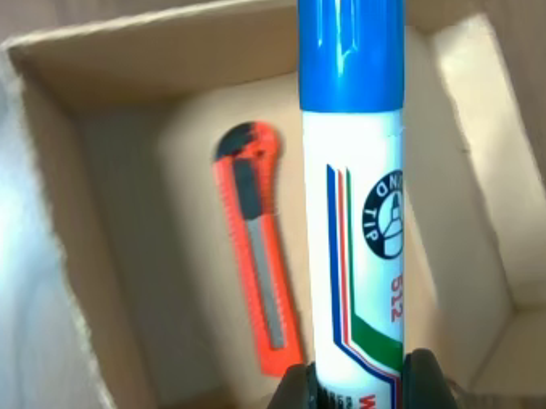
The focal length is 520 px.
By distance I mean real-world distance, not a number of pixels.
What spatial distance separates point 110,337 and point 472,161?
0.238m

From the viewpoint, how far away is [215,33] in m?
0.244

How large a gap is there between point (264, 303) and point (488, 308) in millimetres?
130

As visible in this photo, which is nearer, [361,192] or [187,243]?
[361,192]

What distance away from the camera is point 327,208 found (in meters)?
0.075

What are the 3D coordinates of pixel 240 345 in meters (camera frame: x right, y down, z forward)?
(-0.017, 0.081, 0.305)

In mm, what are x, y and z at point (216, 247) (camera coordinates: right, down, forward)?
(-31, 25, 310)

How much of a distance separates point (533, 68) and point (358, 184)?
344 millimetres

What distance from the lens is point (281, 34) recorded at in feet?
0.865

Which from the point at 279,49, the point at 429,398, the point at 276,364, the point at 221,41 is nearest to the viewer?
the point at 429,398

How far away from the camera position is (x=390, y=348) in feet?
0.257

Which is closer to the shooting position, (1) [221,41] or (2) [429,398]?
(2) [429,398]

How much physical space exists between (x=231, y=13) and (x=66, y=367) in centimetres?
20.3

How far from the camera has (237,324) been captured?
1.003 ft

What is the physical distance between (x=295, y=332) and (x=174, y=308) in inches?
2.72

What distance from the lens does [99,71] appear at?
25.7 centimetres

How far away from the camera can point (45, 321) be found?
0.299m

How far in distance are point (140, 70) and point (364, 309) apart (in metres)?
0.219

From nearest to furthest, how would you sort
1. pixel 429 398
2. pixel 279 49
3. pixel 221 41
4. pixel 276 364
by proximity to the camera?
pixel 429 398, pixel 221 41, pixel 279 49, pixel 276 364

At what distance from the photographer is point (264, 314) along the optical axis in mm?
306

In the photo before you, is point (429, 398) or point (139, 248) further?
point (139, 248)

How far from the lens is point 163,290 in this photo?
30.4cm

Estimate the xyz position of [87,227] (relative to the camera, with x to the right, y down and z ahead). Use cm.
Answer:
(-8.7, 1.1, 26.8)
